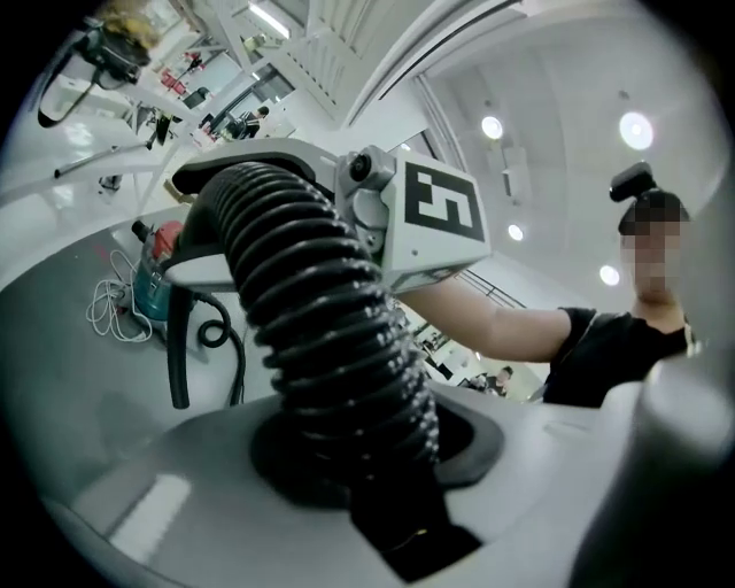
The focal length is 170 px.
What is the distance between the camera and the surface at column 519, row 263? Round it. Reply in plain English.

The surface at column 519, row 263 is at a depth of 489 centimeters.

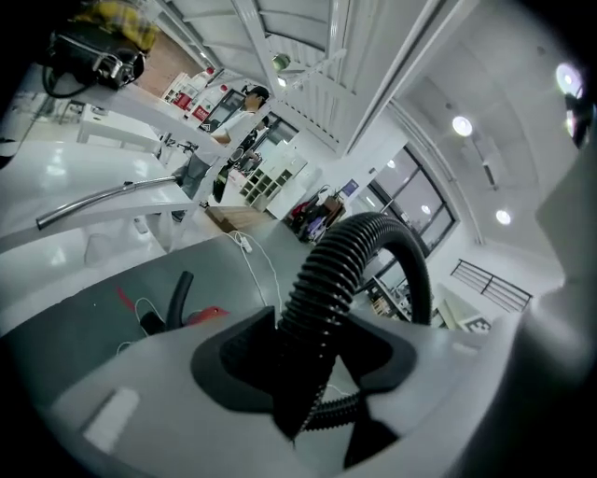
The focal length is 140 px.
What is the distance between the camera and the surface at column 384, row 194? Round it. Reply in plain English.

The surface at column 384, row 194 is at a depth of 380 centimeters.

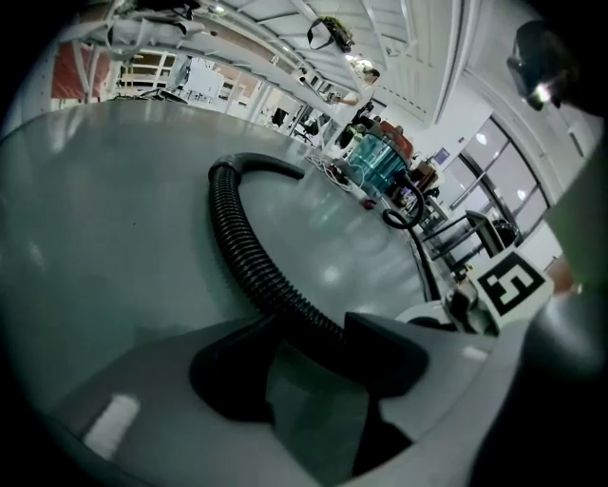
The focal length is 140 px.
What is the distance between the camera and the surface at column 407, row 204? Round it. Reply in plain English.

The surface at column 407, row 204 is at a depth of 342 centimeters.

